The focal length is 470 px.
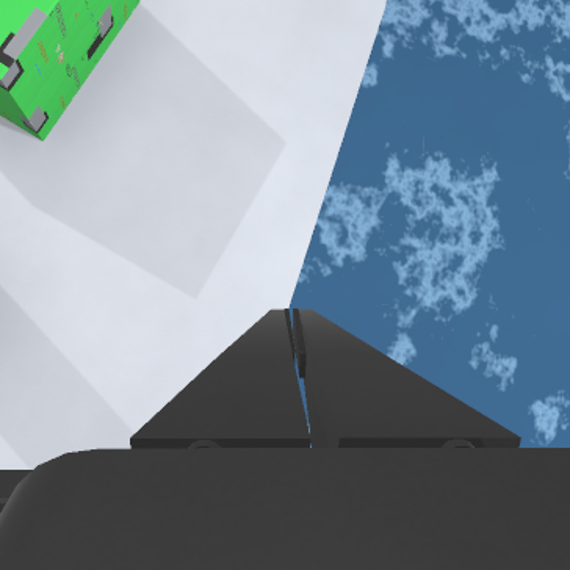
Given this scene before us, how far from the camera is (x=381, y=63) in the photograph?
0.301 meters

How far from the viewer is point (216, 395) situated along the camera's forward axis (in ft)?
0.279

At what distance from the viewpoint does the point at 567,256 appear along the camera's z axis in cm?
35.6

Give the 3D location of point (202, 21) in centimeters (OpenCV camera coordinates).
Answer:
(-4.9, -15.5, 26.2)

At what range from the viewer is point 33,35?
156 millimetres

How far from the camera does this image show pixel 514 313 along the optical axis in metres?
0.342

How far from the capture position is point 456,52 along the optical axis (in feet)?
1.047

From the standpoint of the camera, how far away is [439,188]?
31.9 centimetres

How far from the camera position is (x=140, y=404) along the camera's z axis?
0.858 ft

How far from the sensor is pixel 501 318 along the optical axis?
1.111 feet

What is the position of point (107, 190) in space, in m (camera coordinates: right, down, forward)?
(-0.099, -0.052, 0.249)
